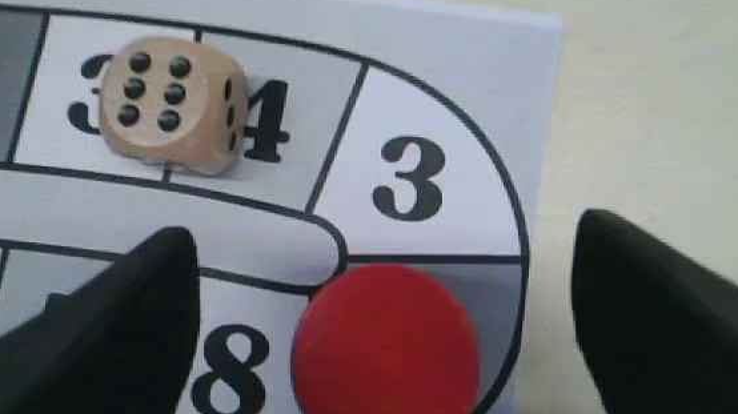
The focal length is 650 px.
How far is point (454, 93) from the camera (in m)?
0.182
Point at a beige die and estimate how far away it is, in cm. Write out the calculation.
Pixel: (175, 93)
Edge pixels: (101, 86), (245, 118)
Apparent size = sqrt((245 - 101)^2 + (118 - 86)^2) = 148 px
Physical size ≈ 3.7 cm
Distance = focal length * physical size / apparent size = 650 * 3.7 / 148 = 16.2 cm
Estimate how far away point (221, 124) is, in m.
0.162
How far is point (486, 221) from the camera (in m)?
0.175
